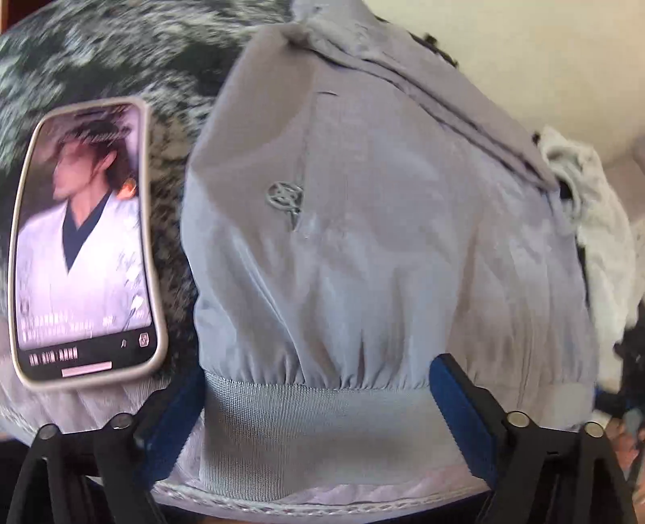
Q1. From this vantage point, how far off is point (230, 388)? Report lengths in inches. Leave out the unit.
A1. 3.8

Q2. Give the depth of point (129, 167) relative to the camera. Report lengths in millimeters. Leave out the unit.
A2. 97

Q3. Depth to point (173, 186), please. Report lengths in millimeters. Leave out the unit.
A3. 116

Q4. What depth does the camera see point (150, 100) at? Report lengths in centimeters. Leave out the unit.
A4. 11.3

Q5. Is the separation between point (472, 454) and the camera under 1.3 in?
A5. no

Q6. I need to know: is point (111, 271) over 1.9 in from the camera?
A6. yes

